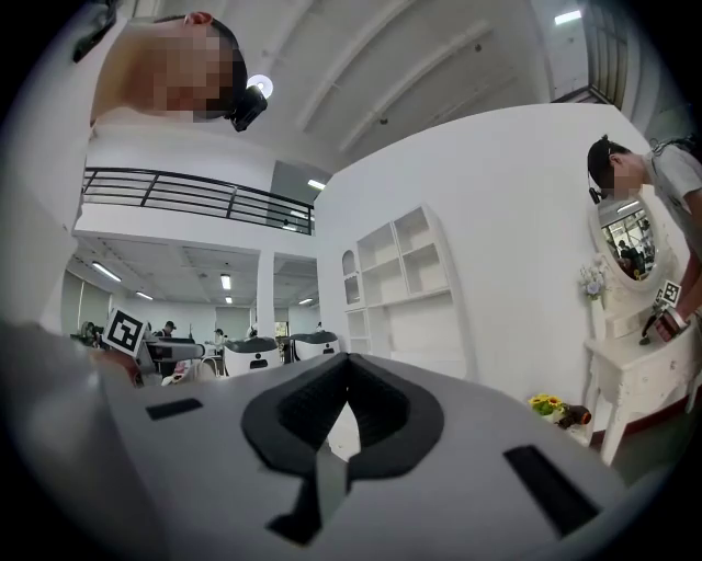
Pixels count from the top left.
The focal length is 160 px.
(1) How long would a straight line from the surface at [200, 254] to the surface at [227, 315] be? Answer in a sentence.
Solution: The vector from the surface at [200, 254] to the surface at [227, 315] has a length of 4.41 metres.
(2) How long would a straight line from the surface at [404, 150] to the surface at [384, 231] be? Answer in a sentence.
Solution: The vector from the surface at [404, 150] to the surface at [384, 231] has a length of 1.03 metres.
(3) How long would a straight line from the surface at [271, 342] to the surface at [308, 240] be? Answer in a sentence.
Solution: The vector from the surface at [271, 342] to the surface at [308, 240] has a length of 1.99 metres.
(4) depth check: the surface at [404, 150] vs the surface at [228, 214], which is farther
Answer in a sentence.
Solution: Of the pair the surface at [404, 150] and the surface at [228, 214], the one farther out is the surface at [228, 214].
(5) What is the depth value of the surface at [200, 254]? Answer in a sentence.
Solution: The distance from the camera to the surface at [200, 254] is 2.58 metres.
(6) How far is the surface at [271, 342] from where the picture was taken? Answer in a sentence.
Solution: The camera is separated from the surface at [271, 342] by 1.53 metres.
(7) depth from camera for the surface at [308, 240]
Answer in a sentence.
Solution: The surface at [308, 240] sits 3.00 metres from the camera.
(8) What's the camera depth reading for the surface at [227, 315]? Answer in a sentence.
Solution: The picture puts the surface at [227, 315] at a depth of 5.87 metres.
